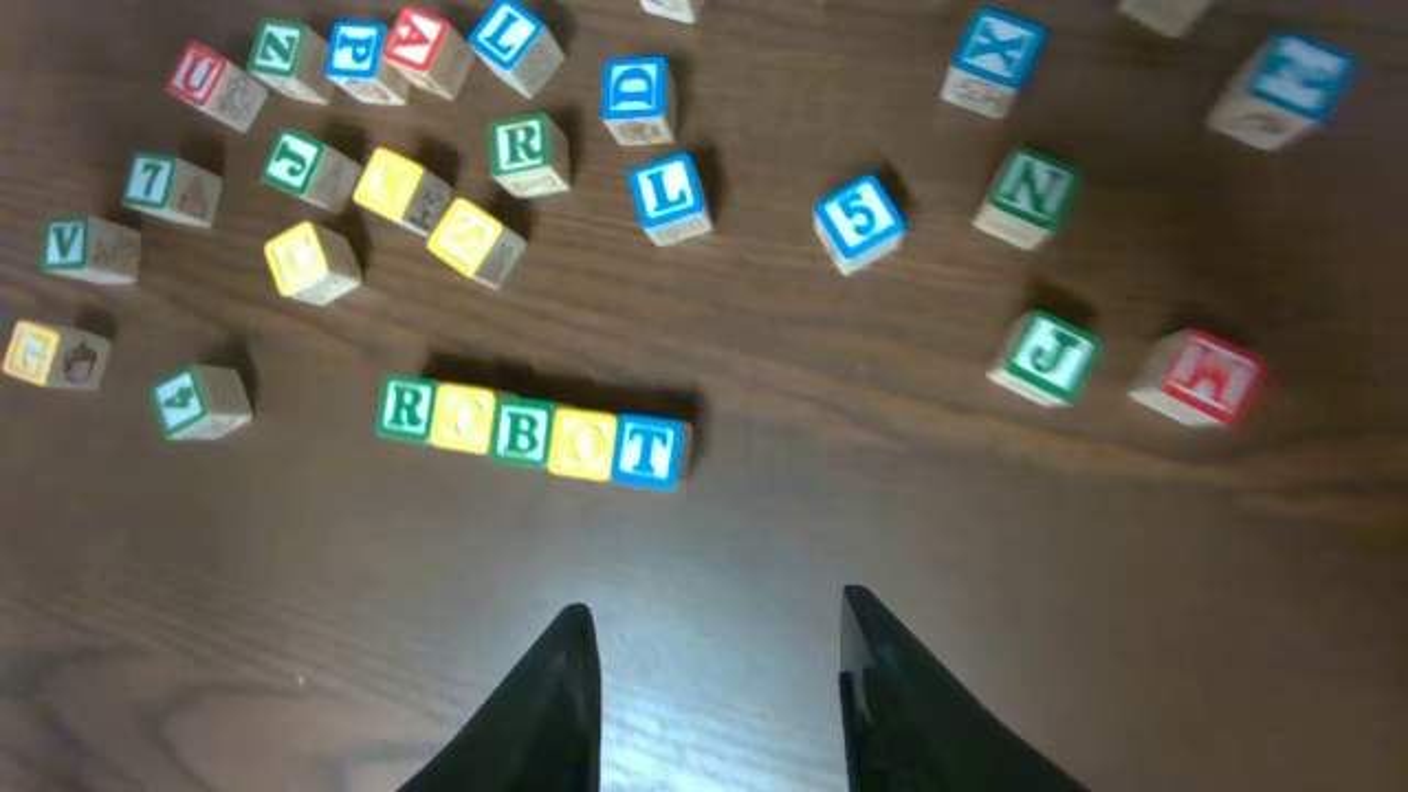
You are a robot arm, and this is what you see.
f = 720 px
Q: how far away is the green-edged cube at [1043, 366] from the yellow cube at [584, 430]
A: 7.9 inches.
Q: Does a 3 inches opening suffice to grasp the green-edged cube at [1043, 366] across its width?
A: Yep.
Q: What depth would a depth sensor at the camera report for the blue-framed cube at [859, 218]?
A: 12.4 inches.
